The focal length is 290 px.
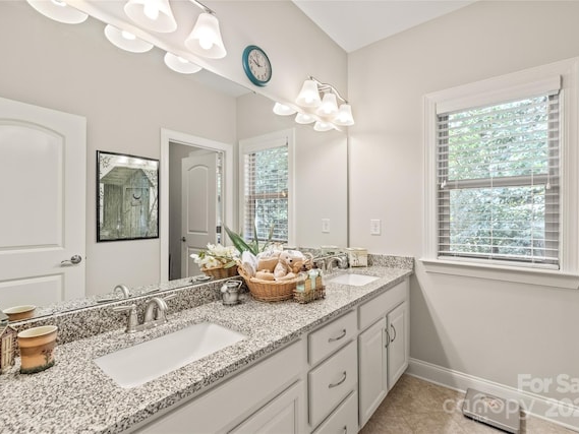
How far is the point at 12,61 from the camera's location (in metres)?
0.88

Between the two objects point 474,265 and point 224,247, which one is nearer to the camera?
point 224,247

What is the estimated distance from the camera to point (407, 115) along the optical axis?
7.37ft

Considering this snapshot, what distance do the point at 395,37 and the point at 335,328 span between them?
7.51 feet

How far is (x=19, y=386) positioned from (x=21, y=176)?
1.92 ft

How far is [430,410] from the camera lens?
184cm

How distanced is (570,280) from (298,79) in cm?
210

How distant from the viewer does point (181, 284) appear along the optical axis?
1352 millimetres

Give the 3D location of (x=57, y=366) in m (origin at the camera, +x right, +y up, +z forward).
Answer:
(-0.65, -0.42, 0.84)

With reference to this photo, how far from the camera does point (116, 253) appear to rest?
114 centimetres

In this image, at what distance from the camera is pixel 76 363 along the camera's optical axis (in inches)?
33.8

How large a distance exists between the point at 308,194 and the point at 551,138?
1.52 metres

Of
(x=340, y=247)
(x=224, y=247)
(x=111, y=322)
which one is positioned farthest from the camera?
(x=340, y=247)

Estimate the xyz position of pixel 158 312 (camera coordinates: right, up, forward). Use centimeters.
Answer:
(-52, -38, 117)

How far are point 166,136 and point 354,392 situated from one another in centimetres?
154

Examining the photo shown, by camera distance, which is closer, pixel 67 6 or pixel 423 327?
pixel 67 6

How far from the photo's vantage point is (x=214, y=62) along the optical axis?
1476 mm

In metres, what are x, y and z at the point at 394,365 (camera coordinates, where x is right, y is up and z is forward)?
(0.71, -1.00, 1.94)

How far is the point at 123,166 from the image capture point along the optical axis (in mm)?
1142

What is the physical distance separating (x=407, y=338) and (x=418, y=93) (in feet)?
6.17

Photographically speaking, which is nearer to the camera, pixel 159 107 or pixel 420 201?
pixel 159 107

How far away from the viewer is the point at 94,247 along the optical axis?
3.52 feet

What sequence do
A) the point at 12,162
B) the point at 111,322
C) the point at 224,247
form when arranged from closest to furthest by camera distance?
the point at 12,162, the point at 111,322, the point at 224,247
